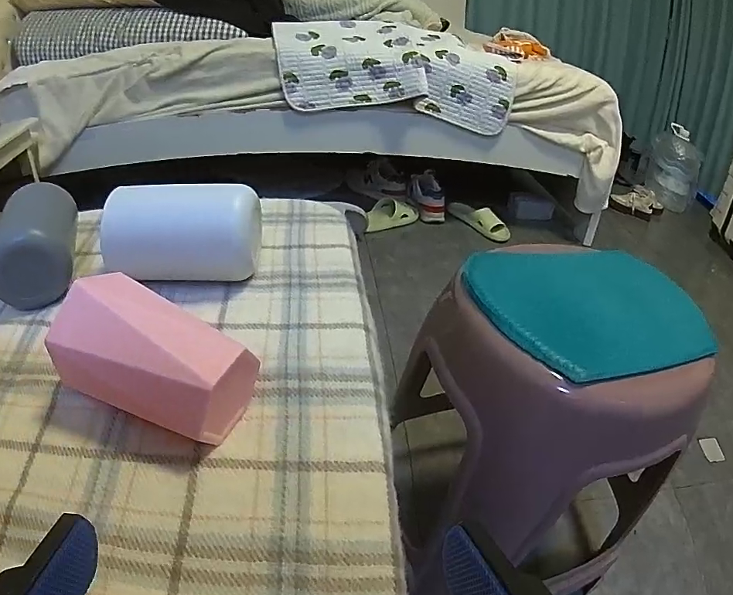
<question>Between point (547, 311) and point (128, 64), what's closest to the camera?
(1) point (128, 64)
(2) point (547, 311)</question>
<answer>2</answer>
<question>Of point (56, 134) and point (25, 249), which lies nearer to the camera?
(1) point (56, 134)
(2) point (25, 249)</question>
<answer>2</answer>
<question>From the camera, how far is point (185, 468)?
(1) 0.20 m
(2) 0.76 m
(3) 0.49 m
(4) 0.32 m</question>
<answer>1</answer>
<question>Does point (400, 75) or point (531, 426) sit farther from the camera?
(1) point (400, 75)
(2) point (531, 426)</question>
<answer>1</answer>
